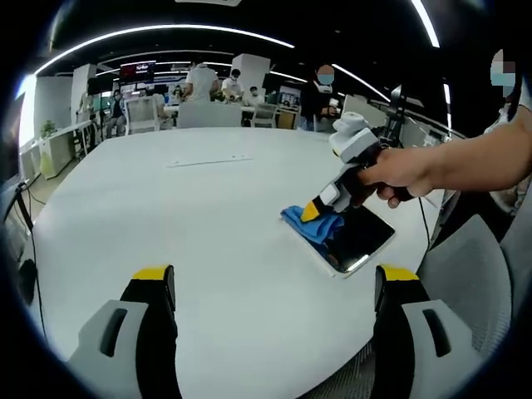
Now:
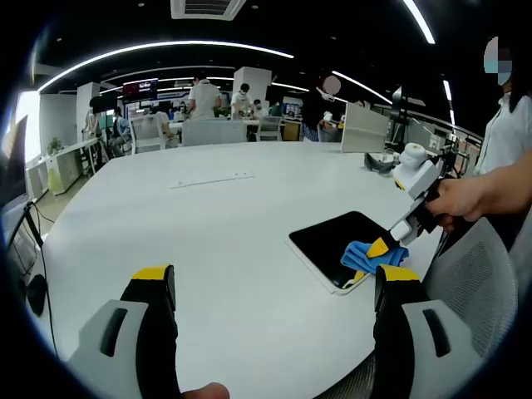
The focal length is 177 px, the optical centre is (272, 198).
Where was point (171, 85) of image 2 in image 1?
[168, 68]
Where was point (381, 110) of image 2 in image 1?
[378, 106]
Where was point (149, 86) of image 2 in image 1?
[146, 68]
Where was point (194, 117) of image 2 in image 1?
[190, 101]
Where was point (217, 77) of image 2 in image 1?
[215, 63]
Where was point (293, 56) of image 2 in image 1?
[293, 46]
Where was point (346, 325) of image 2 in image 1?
[347, 309]
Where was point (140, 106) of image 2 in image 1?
[135, 89]
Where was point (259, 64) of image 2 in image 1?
[259, 52]
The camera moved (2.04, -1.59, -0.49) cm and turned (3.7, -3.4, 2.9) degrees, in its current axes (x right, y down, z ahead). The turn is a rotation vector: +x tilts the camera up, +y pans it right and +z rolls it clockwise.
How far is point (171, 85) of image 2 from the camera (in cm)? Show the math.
Same point in image 1: (168, 68)
Lens distortion: too large to triangulate
Depth ≈ 389.8 cm
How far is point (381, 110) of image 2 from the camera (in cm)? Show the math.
Same point in image 1: (378, 106)
Lens distortion: too large to triangulate
Depth ≈ 443.9 cm
